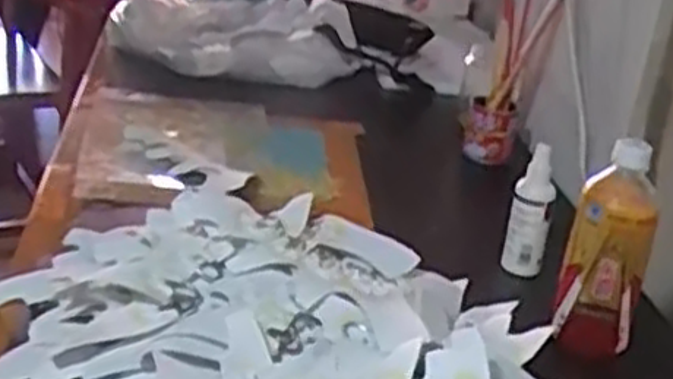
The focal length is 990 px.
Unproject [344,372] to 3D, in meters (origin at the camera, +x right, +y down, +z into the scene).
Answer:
(0.006, 0.124, 0.671)

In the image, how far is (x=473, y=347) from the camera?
2.207 ft

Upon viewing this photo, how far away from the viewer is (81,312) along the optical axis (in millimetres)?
740

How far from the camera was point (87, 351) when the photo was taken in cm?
69.2

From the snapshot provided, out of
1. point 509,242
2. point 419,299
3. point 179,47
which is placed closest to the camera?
point 419,299

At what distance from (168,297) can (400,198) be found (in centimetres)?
85.1

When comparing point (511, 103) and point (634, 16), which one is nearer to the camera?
point (634, 16)

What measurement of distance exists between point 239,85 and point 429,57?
31.4cm

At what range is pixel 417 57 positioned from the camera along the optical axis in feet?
5.01

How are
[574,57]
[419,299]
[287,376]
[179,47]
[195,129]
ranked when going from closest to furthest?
[287,376] → [419,299] → [574,57] → [195,129] → [179,47]

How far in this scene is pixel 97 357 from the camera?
2.261 ft

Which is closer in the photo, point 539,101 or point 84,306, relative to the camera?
point 84,306

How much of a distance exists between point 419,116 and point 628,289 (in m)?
0.71

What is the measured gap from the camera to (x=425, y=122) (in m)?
1.49

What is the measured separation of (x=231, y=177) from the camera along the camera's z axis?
104.2 cm

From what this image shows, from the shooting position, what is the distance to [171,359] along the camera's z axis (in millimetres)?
682

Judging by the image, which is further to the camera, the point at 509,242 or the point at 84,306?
the point at 509,242

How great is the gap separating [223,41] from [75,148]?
0.38 m

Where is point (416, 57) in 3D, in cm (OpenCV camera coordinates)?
(12.4, -20.4, 152.4)

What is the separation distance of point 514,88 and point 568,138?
0.14 metres

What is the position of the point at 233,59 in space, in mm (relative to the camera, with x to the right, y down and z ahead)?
(-144, -182, 1384)

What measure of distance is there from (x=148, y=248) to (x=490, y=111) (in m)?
0.56

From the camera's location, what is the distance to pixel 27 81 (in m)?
2.60
